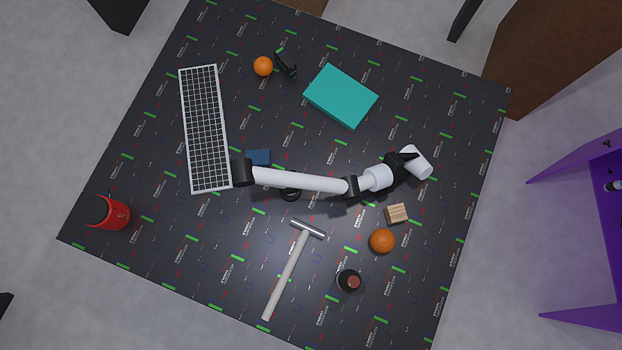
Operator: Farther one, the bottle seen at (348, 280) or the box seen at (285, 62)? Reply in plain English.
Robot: It's the box.
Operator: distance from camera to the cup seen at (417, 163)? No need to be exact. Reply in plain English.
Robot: The cup seen at (417, 163) sits about 1.1m away.
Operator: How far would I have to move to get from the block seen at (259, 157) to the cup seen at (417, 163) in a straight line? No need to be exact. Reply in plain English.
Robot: Approximately 0.5m.
